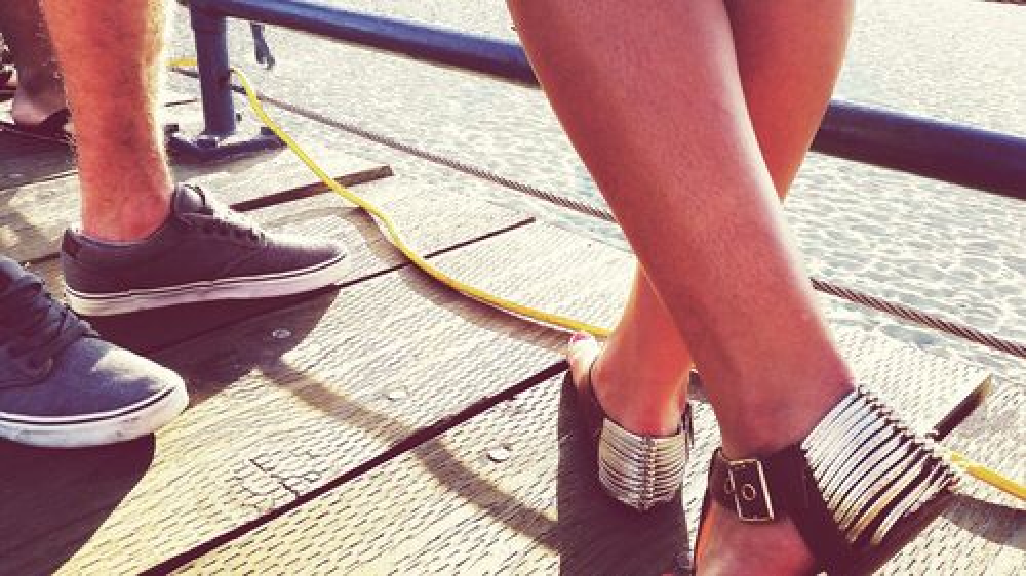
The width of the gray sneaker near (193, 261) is 11.2 cm.
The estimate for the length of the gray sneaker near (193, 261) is 27.8 cm.
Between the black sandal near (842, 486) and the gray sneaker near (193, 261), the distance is 72.5 cm.
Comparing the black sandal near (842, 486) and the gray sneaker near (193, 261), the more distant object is the gray sneaker.
